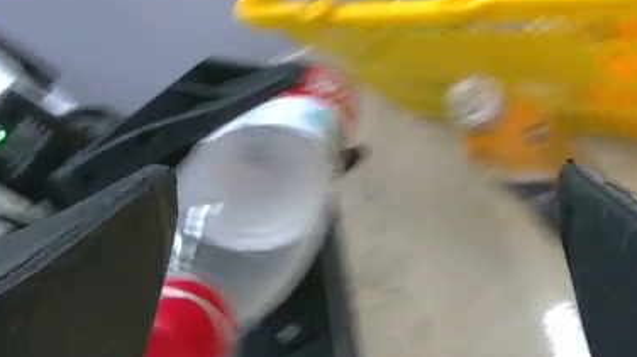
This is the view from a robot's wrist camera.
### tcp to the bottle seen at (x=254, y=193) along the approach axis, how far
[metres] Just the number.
0.055

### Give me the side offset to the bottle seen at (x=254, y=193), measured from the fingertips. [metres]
0.045 to the left

